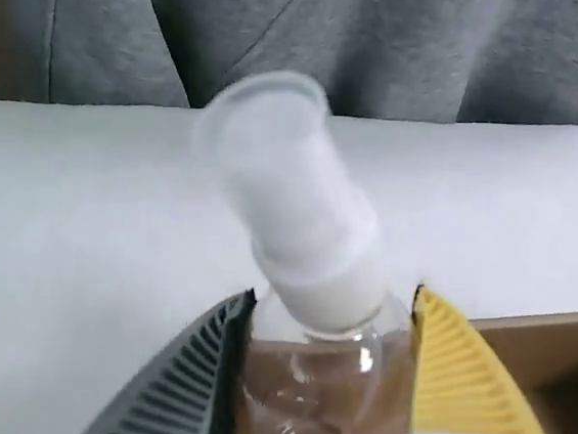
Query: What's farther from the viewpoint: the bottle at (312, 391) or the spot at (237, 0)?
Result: Farther: the spot at (237, 0)
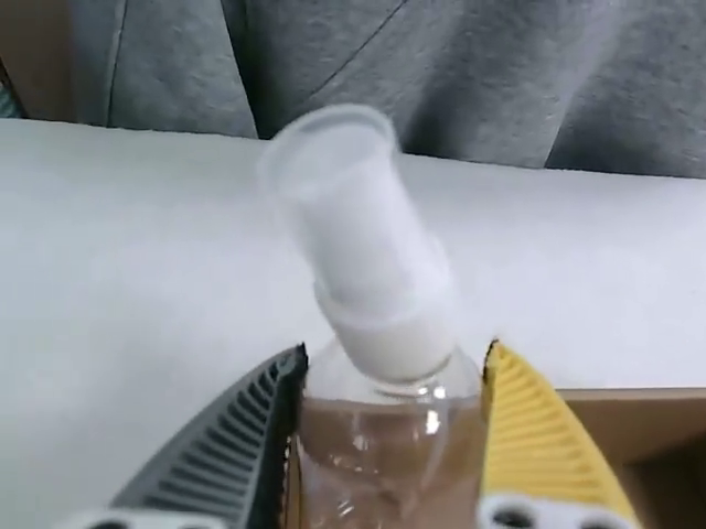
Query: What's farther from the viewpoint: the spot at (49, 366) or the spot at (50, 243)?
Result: Farther: the spot at (50, 243)
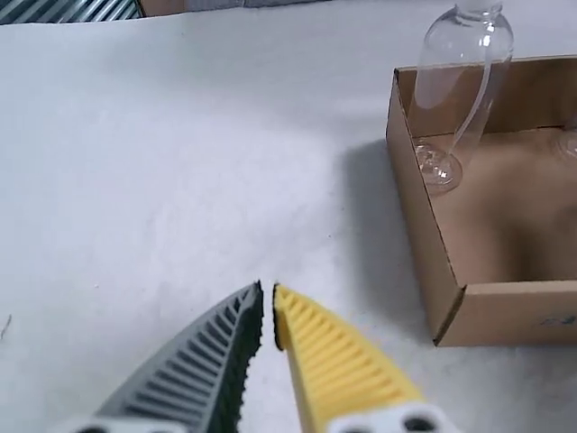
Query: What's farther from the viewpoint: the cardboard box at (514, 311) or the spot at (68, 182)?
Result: Farther: the spot at (68, 182)
